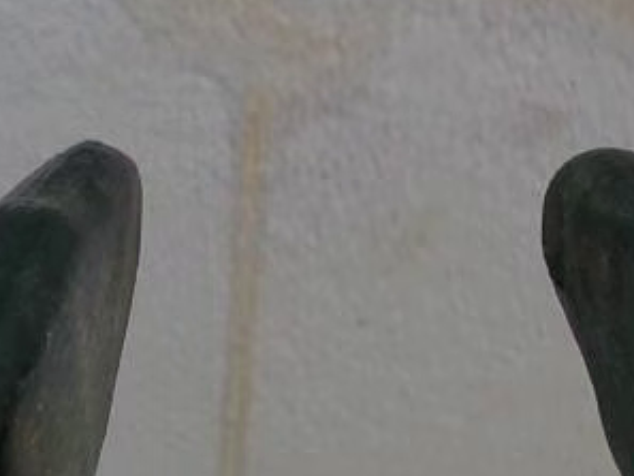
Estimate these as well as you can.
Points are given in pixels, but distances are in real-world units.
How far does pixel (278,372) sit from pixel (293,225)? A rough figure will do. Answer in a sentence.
distance from pixel (293,225) to pixel (278,372) is roughly 5 centimetres
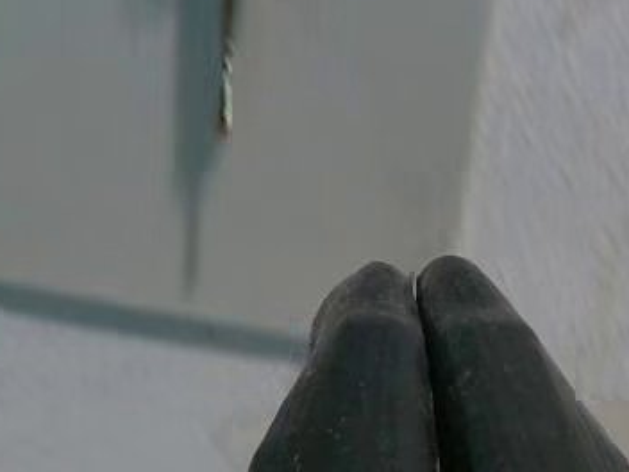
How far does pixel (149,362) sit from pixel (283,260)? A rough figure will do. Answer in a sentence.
distance from pixel (283,260) to pixel (149,362) is roughly 6 centimetres
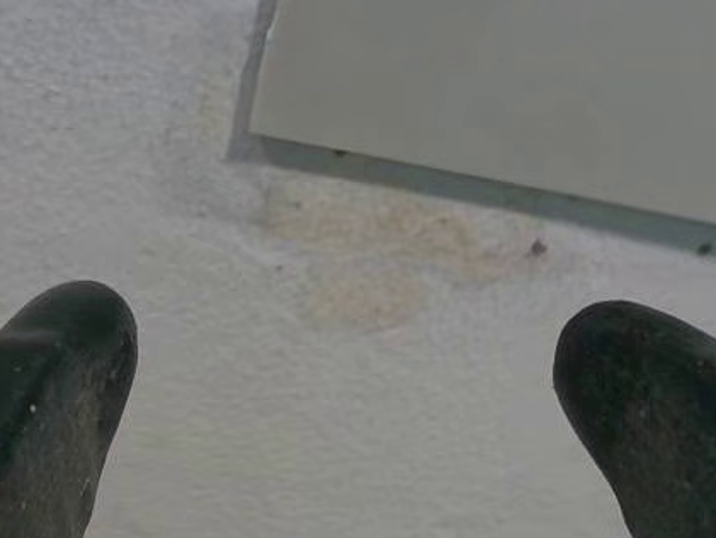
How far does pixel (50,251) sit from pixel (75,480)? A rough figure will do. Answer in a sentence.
distance from pixel (75,480) to pixel (50,251) is roughly 12 centimetres
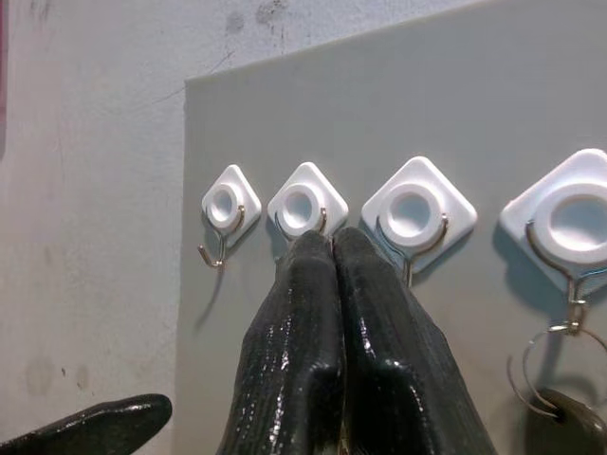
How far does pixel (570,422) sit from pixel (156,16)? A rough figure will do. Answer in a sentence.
distance from pixel (156,16) to pixel (570,422) is roughly 35 centimetres
